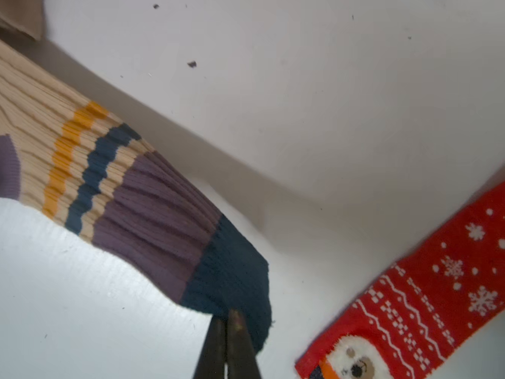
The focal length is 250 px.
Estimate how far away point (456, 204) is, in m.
0.201
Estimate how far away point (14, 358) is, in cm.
17.8
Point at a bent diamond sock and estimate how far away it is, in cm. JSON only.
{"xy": [37, 147], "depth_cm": 15.9}
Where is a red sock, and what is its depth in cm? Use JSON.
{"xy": [494, 250], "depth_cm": 19.0}
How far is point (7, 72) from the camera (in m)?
0.151
